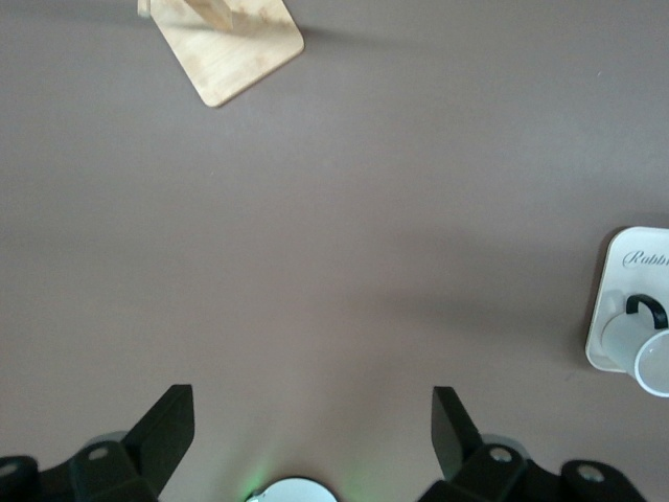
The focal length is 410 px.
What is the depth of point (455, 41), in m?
0.53
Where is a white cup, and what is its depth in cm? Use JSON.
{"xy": [635, 344], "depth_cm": 53.3}
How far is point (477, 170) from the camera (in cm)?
56.8
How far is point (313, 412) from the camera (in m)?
0.66
